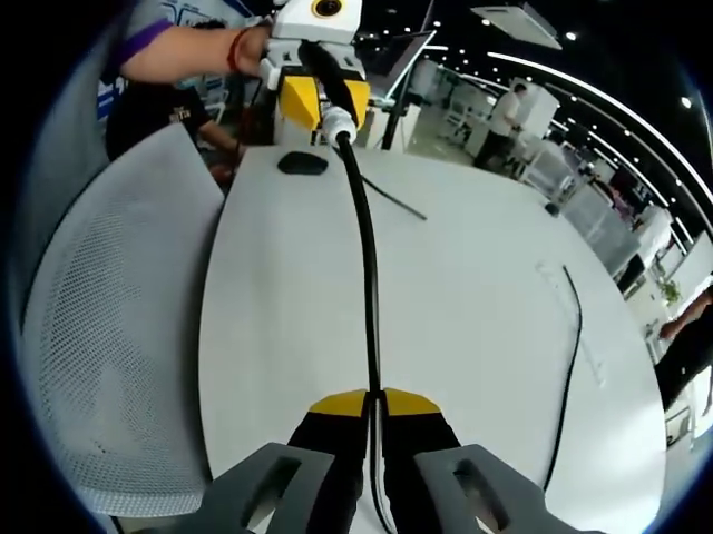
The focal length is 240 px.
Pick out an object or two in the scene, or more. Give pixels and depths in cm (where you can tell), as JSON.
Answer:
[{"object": "gland", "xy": [337, 127], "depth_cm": 11.5}, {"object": "cable", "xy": [367, 256]}, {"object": "mesh chair", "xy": [113, 335]}]

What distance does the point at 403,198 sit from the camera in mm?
431

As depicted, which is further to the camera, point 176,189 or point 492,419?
point 176,189

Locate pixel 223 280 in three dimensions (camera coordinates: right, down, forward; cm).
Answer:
(-16.5, 0.5, 23.9)

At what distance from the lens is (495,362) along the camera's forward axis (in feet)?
0.801

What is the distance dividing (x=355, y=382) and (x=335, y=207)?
0.879ft

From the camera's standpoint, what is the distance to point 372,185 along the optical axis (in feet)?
1.439

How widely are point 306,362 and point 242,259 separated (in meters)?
0.151

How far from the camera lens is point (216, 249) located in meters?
0.264

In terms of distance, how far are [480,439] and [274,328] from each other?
0.796 ft

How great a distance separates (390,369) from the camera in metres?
0.218

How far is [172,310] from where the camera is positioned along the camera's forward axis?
0.632ft

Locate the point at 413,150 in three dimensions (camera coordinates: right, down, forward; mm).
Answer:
(666, -1754, 2915)

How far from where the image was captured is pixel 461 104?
3.464 m

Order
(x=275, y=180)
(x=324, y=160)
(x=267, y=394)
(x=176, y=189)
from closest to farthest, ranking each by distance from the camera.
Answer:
(x=267, y=394) → (x=176, y=189) → (x=275, y=180) → (x=324, y=160)

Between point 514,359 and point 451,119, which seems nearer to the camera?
point 514,359

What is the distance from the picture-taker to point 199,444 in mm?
140

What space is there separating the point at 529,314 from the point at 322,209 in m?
0.371
